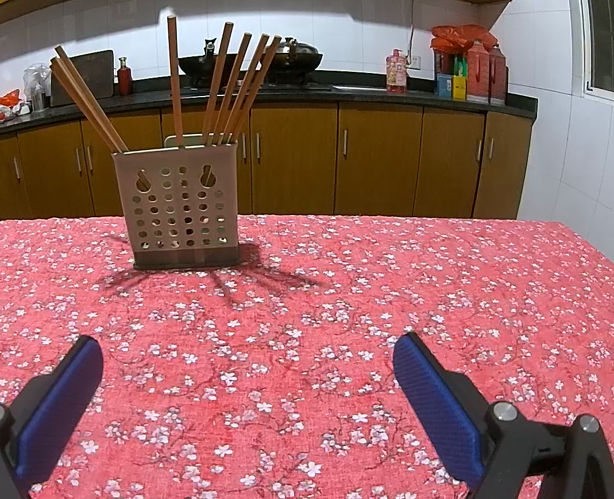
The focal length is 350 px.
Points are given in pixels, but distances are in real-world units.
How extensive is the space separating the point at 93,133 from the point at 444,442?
163.2 centimetres

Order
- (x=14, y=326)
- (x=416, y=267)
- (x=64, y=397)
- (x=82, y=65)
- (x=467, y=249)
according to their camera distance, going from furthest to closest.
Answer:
(x=82, y=65)
(x=467, y=249)
(x=416, y=267)
(x=14, y=326)
(x=64, y=397)

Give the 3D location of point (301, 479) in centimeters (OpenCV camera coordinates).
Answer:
(0.2, 14.2, 18.6)

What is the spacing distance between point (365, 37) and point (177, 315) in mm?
2038

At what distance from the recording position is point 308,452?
205 millimetres

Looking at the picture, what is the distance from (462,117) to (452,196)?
41.2 cm

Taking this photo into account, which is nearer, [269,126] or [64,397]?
[64,397]

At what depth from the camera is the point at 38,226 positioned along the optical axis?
1.524 ft

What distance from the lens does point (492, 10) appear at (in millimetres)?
1660

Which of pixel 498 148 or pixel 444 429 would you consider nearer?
pixel 444 429

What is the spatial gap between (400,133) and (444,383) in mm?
1602

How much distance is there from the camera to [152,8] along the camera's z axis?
151.8 centimetres

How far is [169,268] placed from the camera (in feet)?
1.281

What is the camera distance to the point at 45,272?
357 mm

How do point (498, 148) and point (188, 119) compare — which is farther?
point (498, 148)

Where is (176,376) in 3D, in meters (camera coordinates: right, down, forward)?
(-0.100, 0.101, 0.251)

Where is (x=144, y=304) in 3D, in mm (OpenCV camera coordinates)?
(-162, 57, 327)

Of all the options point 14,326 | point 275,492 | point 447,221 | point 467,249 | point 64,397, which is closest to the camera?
point 64,397

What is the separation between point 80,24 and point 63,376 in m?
2.295

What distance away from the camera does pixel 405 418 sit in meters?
0.231

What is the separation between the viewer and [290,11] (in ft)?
5.486

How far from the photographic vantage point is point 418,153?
159.4cm

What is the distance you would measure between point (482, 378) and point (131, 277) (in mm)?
376
